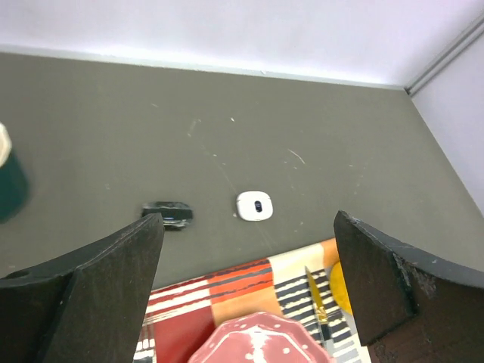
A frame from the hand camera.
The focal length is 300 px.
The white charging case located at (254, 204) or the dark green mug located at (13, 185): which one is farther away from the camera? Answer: the white charging case
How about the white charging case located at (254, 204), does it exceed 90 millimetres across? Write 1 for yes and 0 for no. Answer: 0
